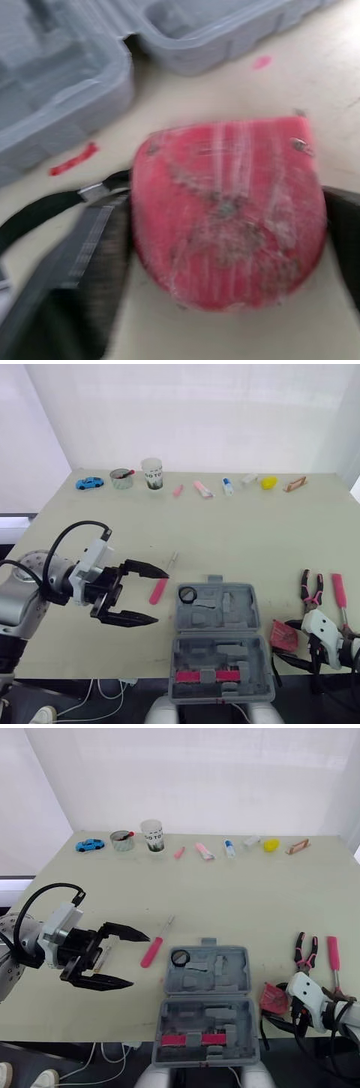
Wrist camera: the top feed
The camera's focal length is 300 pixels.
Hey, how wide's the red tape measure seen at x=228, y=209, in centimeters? Approximately 5.6 centimeters.
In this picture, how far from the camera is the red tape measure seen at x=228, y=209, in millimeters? Approximately 82 millimeters.
